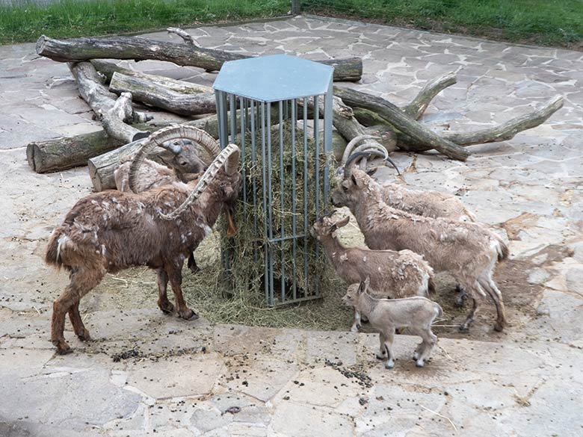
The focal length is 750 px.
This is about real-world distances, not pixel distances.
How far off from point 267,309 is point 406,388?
6.09ft

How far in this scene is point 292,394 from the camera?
5473mm

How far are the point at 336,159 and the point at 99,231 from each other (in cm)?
516

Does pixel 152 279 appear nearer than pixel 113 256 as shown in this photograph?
No

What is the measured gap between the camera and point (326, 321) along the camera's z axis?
7.02 meters

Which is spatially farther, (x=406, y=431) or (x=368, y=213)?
(x=368, y=213)

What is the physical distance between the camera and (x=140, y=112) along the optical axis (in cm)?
1149

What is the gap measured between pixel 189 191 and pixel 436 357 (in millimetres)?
2631

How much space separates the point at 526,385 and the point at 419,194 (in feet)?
9.09

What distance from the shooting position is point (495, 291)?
22.2 ft

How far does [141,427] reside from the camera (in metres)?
5.06

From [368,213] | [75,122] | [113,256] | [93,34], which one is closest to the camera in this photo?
[113,256]

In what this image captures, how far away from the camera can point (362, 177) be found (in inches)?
291

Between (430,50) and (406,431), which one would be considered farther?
(430,50)

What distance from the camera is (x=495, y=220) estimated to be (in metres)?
8.83

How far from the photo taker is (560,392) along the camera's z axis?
5570 mm

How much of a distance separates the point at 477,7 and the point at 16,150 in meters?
11.3

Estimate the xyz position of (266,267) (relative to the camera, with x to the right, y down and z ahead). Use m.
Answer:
(-0.23, 0.45, 6.95)

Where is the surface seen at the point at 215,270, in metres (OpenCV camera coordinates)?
(-0.78, 0.53, 7.66)

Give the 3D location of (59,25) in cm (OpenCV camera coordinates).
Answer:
(-490, -407, 1579)

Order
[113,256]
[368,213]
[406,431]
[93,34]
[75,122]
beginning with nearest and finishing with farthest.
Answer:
[406,431], [113,256], [368,213], [75,122], [93,34]

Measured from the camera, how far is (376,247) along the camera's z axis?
7.22 metres

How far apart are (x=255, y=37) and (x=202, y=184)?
422 inches
